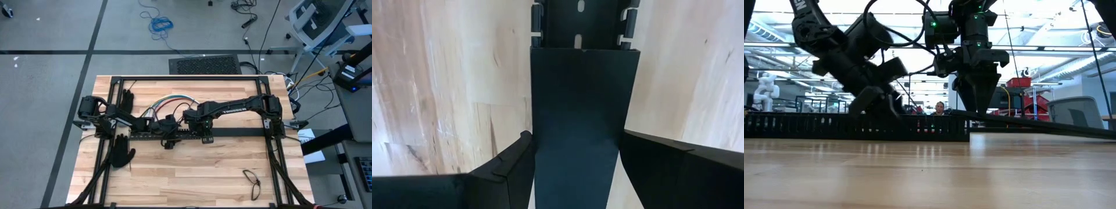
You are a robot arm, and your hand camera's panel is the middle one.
### The flat black lid at (581,104) is how far from the open duct at (578,18) (centimeters)?
4.4 cm

### The spot at (456,84) is how far from the spot at (410,54) (centimeters)?
4.2 cm

### The spot at (482,27) is how far from the spot at (411,156) (centimeters)?
14.4 cm

### The spot at (576,31) is how far from the spot at (616,173) (centimeters)?
13.1 cm

### What depth would a depth sensor at the camera report for the spot at (597,28) (centimeters)?
10.0 cm

